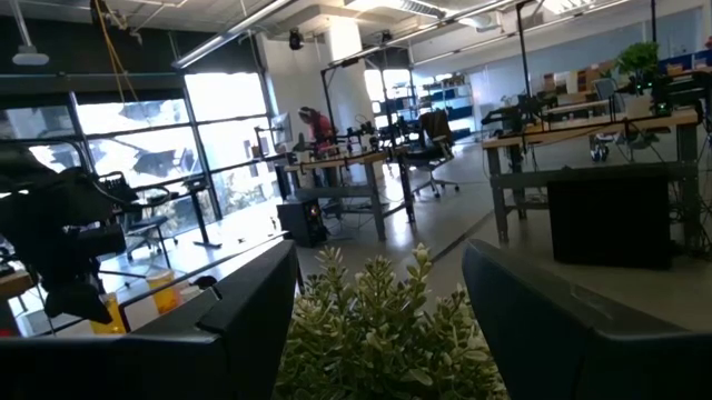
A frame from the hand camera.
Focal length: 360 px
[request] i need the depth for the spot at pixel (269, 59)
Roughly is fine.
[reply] Maybe 451 centimetres.
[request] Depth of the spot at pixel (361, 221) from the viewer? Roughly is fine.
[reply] Somewhere near 394 centimetres.
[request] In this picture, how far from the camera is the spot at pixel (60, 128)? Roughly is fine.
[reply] The spot at pixel (60, 128) sits about 353 centimetres away.
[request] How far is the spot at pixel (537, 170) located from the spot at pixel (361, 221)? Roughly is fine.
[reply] Approximately 193 centimetres.
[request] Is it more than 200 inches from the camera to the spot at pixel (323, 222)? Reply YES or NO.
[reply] NO
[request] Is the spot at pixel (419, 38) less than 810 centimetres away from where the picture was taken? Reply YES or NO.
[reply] YES
